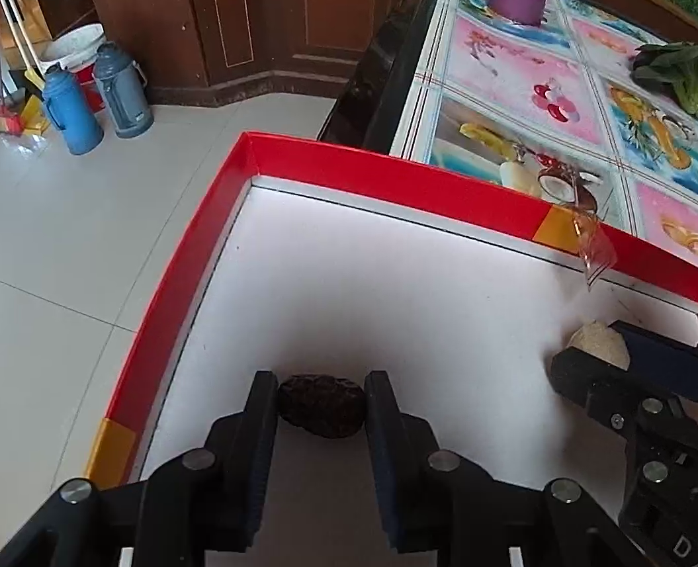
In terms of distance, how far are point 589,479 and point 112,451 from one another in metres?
0.162

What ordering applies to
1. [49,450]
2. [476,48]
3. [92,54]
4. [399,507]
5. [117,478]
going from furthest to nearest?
1. [92,54]
2. [49,450]
3. [476,48]
4. [117,478]
5. [399,507]

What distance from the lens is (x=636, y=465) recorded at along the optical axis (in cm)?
7.6

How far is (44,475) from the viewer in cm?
70.3

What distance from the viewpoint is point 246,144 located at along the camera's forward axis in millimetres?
144

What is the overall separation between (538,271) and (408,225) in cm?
6.1

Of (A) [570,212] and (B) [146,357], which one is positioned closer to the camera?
(B) [146,357]

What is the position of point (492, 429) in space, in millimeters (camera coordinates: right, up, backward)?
(50, -50, -128)

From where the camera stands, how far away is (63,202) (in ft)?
3.619

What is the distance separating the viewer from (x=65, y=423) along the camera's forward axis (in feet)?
2.561

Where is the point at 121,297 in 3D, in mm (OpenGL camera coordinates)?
(-600, -37, -959)

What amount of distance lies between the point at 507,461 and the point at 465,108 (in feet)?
0.626

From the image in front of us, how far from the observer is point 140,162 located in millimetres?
1194

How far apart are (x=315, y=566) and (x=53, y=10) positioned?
197.5 cm

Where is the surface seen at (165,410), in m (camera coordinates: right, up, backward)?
(-0.059, -0.042, -0.118)

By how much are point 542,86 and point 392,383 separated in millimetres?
262

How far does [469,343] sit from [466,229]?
0.158ft

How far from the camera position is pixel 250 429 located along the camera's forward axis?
0.088m

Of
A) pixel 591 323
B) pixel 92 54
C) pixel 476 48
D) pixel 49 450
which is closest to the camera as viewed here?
pixel 591 323

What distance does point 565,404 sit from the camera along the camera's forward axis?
135mm

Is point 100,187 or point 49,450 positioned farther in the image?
point 100,187

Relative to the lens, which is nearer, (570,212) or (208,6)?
(570,212)

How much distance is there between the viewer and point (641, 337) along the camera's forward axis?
0.422 ft
